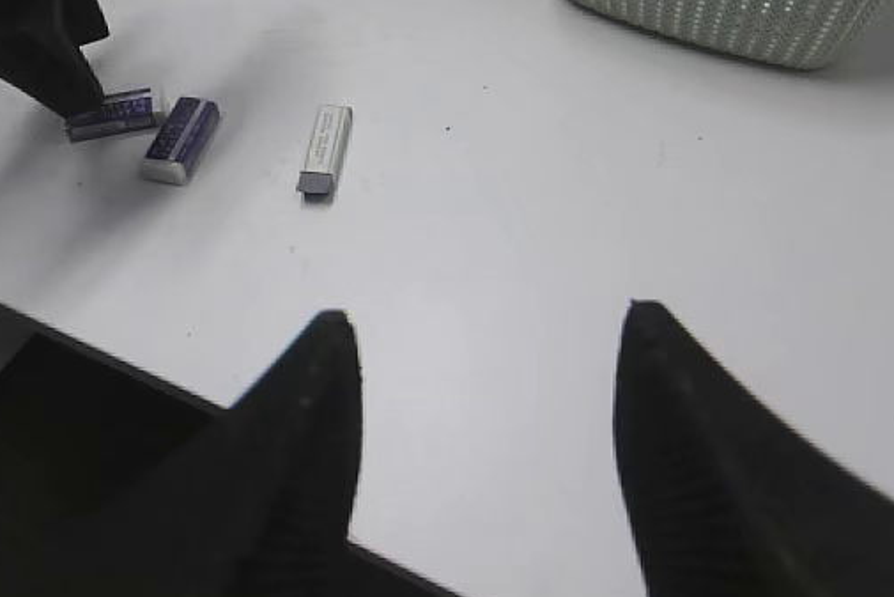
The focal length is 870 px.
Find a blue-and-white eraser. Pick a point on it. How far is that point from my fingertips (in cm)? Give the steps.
Where the fingertips would meet: pixel (493, 374), depth ≈ 12.1 cm
Blue-and-white eraser: pixel (176, 149), depth ≈ 41.5 cm
Ahead = object depth − fingertip depth = 41.5 − 12.1 = 29.4 cm
Right of the fingertips ≈ -15.4 cm
Down from the fingertips ≈ -4.6 cm
Straight-line distance = √(ahead² + right² + down²) = √(29.4² + (-15.4)² + (-4.6)²) = 33.5 cm
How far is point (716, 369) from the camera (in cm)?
10.0
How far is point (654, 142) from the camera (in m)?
0.441
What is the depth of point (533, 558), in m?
0.316
